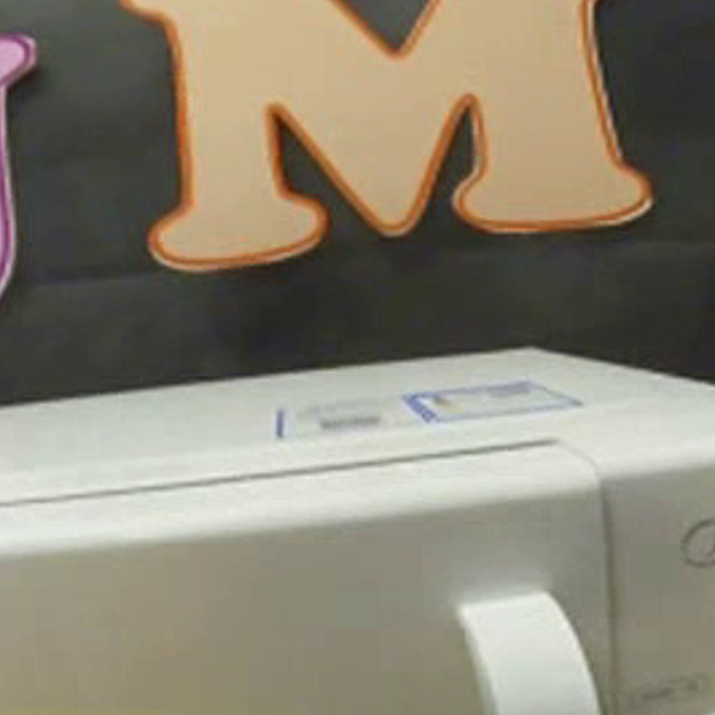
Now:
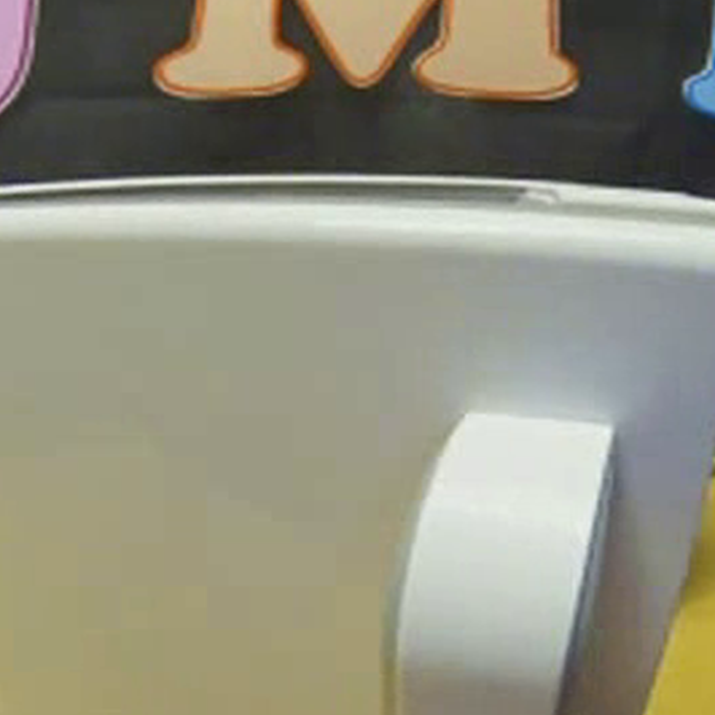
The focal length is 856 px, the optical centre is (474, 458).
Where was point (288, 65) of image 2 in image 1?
[304, 218]
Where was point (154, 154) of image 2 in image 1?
[173, 342]
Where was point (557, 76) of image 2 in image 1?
[626, 193]
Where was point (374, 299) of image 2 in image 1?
moved
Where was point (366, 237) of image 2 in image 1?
moved
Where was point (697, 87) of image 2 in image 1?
out of view
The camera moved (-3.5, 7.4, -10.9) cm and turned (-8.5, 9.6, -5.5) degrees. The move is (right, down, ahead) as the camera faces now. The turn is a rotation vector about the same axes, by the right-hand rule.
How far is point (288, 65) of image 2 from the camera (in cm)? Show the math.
Match in image 1: (304, 218)
Lens distortion: too large to triangulate
Estimated depth ≈ 60.2 cm
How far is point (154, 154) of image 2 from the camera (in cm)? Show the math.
Match in image 1: (173, 342)
Lens distortion: too large to triangulate
Estimated depth ≈ 60.6 cm
